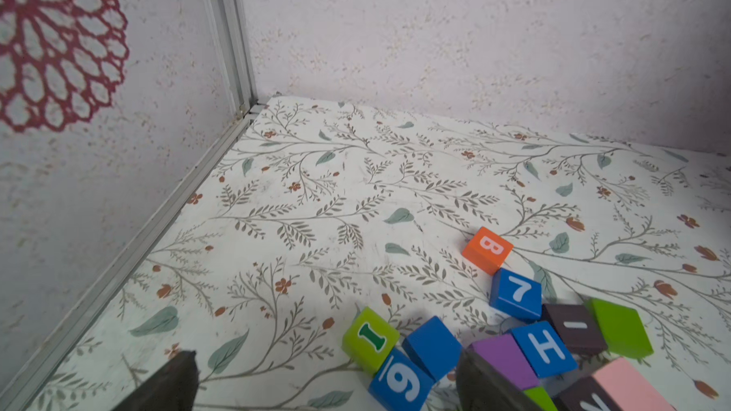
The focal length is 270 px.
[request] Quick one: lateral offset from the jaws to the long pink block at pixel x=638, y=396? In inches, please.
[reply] 7.1 in right
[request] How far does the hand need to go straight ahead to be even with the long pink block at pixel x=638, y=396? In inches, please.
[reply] 1.4 in
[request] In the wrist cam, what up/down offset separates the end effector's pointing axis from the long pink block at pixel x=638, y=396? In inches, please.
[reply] 3.0 in down
